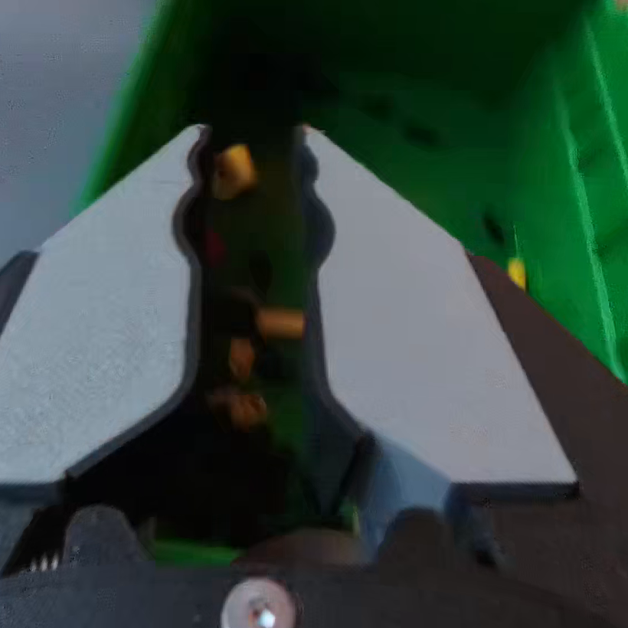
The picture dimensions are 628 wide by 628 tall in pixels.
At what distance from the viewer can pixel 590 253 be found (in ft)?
0.90

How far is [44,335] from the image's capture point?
8.0 cm

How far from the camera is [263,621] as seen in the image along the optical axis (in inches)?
2.30

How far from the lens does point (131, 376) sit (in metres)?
0.08

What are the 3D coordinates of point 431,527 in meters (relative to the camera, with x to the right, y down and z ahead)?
(0.011, 0.019, 0.066)

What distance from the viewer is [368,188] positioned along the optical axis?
0.361ft

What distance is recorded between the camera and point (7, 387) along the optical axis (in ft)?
0.24

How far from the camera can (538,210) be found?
1.046 feet

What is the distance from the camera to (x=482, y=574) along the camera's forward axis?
0.199 feet

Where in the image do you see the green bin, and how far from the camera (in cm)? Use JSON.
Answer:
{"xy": [580, 173], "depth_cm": 29.2}

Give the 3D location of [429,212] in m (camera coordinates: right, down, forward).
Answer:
(0.060, -0.058, 0.327)
